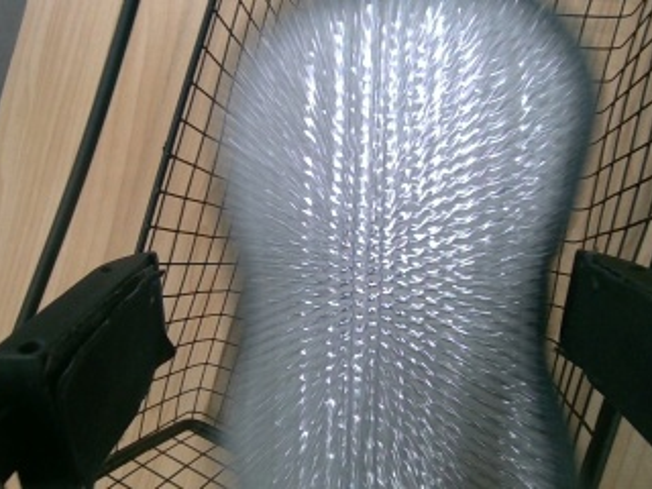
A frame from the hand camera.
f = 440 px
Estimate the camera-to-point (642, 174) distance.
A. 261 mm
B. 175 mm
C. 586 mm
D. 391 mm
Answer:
B
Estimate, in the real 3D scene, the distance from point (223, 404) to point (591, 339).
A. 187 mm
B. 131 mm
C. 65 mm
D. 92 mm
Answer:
A
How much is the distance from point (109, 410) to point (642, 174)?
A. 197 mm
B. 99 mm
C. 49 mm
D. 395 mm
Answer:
A
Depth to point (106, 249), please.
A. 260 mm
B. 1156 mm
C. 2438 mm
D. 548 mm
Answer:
A
